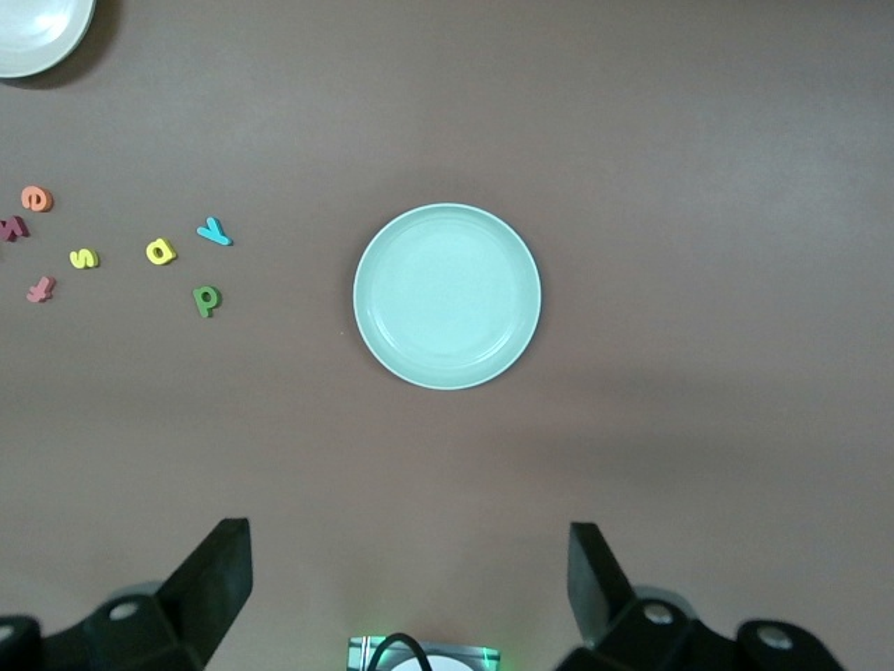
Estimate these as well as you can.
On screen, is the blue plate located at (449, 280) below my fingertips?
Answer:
No.
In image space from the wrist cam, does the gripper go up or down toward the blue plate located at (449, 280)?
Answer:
Up.
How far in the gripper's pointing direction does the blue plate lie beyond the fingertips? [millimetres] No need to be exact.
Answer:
434 mm.
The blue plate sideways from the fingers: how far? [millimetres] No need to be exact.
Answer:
13 mm to the right.
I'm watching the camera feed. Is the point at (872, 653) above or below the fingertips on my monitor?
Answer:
Below.
